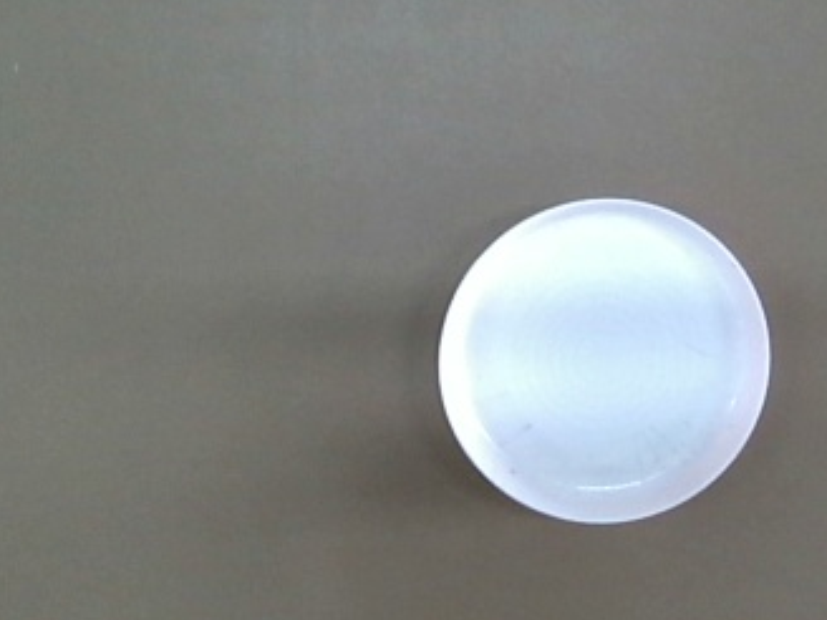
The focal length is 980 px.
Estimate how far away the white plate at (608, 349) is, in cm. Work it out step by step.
True size ≈ 18.4 cm
Opposite edges: (487, 477), (719, 245)
Size in pixels = √((719 - 487)² + (477 - 245)²) = 328 px
Distance from the camera = focal length · true size / size in pixels = 980 · 18.4 / 328 = 55.0 cm
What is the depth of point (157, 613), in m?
0.578
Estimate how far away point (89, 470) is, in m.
0.563
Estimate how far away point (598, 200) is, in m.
0.530
